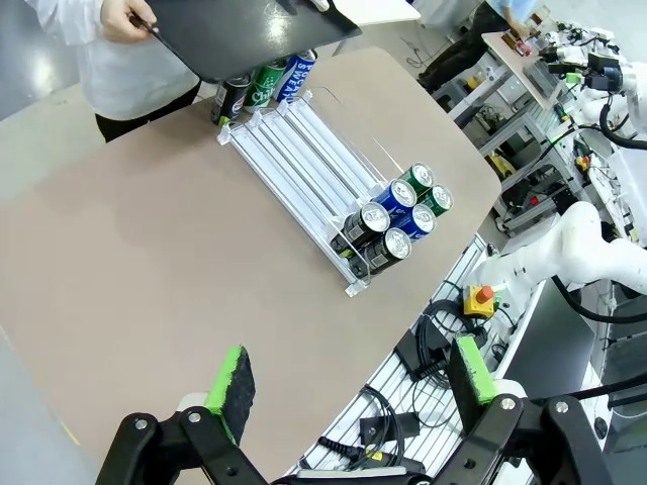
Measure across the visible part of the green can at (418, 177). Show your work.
Real size ~ 5.0 cm
Opposite edges: (409, 168), (429, 188)
Size in pixels = sqrt((429 - 409)**2 + (188 - 168)**2) = 28 px
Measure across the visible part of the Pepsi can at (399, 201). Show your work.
Real size ~ 5.3 cm
Opposite edges: (387, 188), (408, 211)
Size in pixels = sqrt((408 - 387)**2 + (211 - 188)**2) = 31 px
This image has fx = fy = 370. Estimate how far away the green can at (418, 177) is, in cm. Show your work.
Depth = focal length * real size / size in pixels = 370 * 5.0 / 28 = 66.1 cm
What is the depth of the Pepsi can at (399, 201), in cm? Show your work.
Depth = focal length * real size / size in pixels = 370 * 5.3 / 31 = 63.3 cm
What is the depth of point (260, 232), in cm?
60.7
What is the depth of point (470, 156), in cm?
101.0
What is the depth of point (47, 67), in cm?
137.6
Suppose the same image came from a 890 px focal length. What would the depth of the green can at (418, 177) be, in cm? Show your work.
Depth = focal length * real size / size in pixels = 890 * 5.0 / 28 = 158.9 cm
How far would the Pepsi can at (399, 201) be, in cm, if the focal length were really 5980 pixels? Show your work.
Depth = focal length * real size / size in pixels = 5980 * 5.3 / 31 = 1022.4 cm
